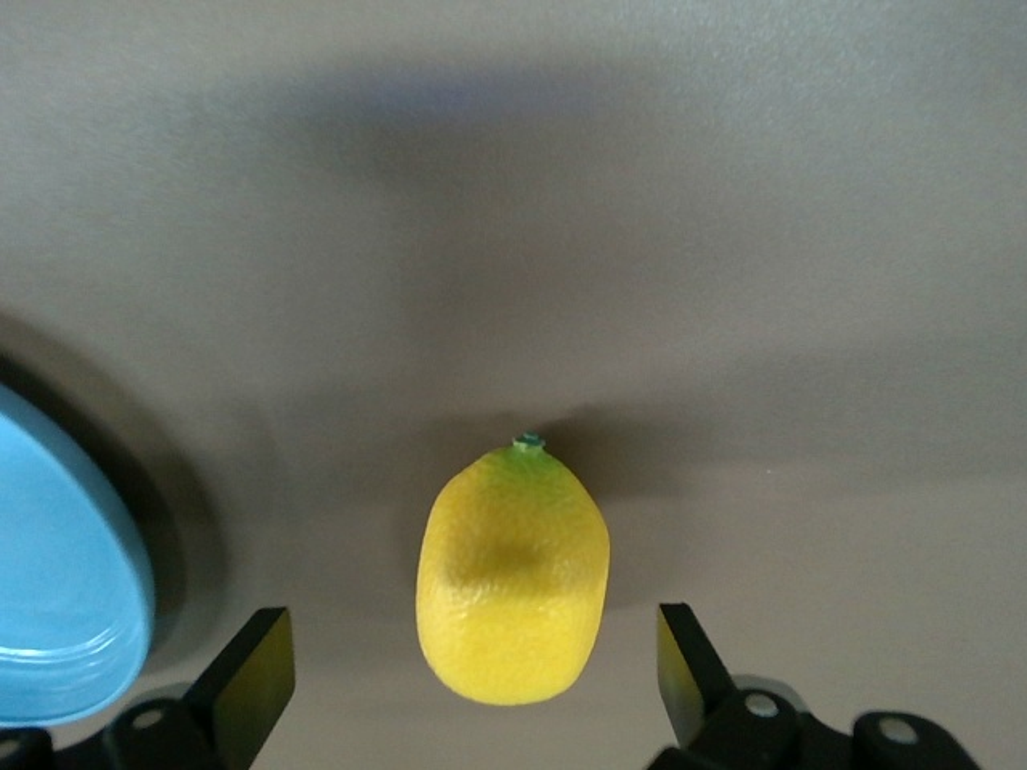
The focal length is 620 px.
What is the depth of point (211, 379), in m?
0.22
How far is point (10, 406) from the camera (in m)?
0.21
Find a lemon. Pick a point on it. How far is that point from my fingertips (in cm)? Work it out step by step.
Where the fingertips would meet: at (476, 613), depth ≈ 16.4 cm
Lemon: at (515, 549), depth ≈ 17.7 cm
Forward = object depth - fingertip depth = 17.7 - 16.4 = 1.3 cm
Right of the fingertips ≈ 1.0 cm
Down from the fingertips ≈ -1.3 cm
Straight-line distance = √(forward² + right² + down²) = √(1.3² + 1.0² + (-1.3)²) = 2.1 cm
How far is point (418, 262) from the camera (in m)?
0.19
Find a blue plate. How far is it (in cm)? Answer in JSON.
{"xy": [76, 578], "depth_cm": 26.1}
